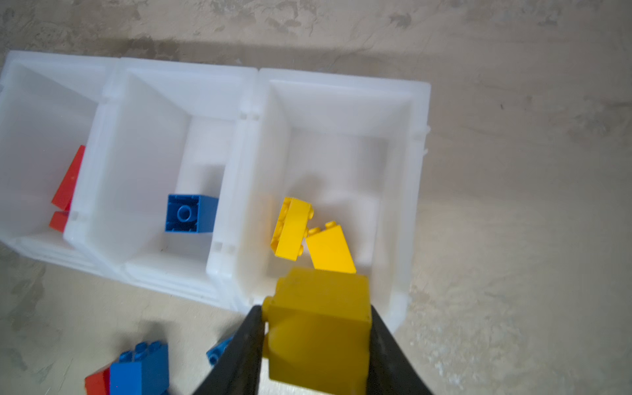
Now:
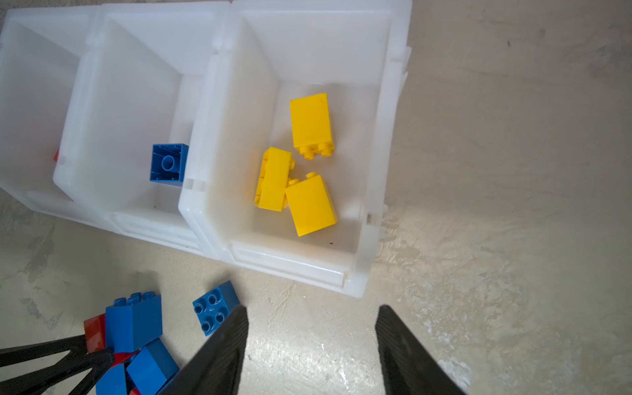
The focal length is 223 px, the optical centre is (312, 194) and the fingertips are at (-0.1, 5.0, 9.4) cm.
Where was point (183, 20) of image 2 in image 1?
[209, 80]
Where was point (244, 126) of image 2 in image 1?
[267, 181]
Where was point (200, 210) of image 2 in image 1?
[229, 273]
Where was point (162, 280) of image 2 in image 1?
[168, 327]
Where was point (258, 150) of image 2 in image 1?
[274, 195]
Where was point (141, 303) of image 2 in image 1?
[149, 356]
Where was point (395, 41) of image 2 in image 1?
[416, 122]
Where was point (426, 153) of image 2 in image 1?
[433, 203]
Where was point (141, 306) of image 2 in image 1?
[149, 360]
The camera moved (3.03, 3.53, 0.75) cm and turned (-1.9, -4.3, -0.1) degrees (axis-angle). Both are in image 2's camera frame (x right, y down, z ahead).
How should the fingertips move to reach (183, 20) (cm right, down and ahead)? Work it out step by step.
Same point in image 1: (209, 80)
Lens distortion: small
With the camera's turn undone = (209, 80) rotated by (1.9, 4.3, 0.1) degrees = (227, 74)
Shift in y = 74 - 20 = 54 px
Pixels from centre = 74 - 194 = -120 px
Depth = (focal length * move down - pixels from centre * move ahead) / shift = (223 * 3.53 - (-120) * 0.75) / 54 = (787.19 - (-90)) / 54 = 877.19 / 54 = 16.2 cm
Right of the camera ≈ -9.4 cm
Down from the camera ≈ -11.9 cm
Offset = (right, down, depth) - fingertips = (-9.4, -11.9, 16.2) - (-0.1, 5.0, 9.4) = (-9.3, -16.9, 6.8) cm
If I closed now, would that point be between the fingertips? no
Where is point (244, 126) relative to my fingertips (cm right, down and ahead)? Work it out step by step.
Same point in image 1: (267, 181)
Lens distortion: small
With the camera's turn undone = (267, 181) rotated by (1.9, 4.3, 0.1) degrees = (284, 174)
Shift in y = 174 - 126 = 48 px
Pixels from centre = 174 - 194 = -20 px
Depth = (focal length * move down - pixels from centre * move ahead) / shift = (223 * 3.53 - (-20) * 0.75) / 48 = (787.19 - (-15)) / 48 = 802.19 / 48 = 16.7 cm
Right of the camera ≈ -5.1 cm
Down from the camera ≈ -4.8 cm
Offset = (right, down, depth) - fingertips = (-5.1, -4.8, 16.7) - (-0.1, 5.0, 9.4) = (-5.0, -9.8, 7.3) cm
If I closed now, would that point be between the fingertips? no
